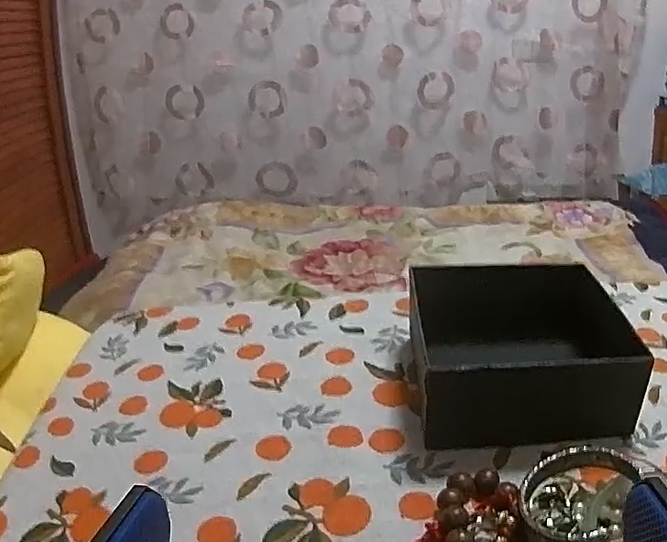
Q1. what's the real distance the spot at pixel (462, 113) to the spot at pixel (348, 532)
A. 4.03 m B. 2.08 m
A1. B

Q2. What's the distance to the spot at pixel (348, 532) from the camera position?
A. 0.51 m B. 0.25 m
A2. B

Q3. Is the distance from the camera to the spot at pixel (451, 103) smaller than the distance from the camera to the spot at pixel (361, 406)?
A. Yes B. No
A3. B

Q4. Say which is more distant from the camera: the spot at pixel (526, 32) or the spot at pixel (530, 396).
A. the spot at pixel (530, 396) B. the spot at pixel (526, 32)
A4. B

Q5. Checking: how far is the spot at pixel (462, 113) from my camera right now?
A. 0.44 m B. 1.26 m C. 0.74 m D. 2.12 m
A5. D

Q6. What is the distance between the camera and the spot at pixel (358, 101)?
A. 3.10 m B. 2.11 m
A6. B

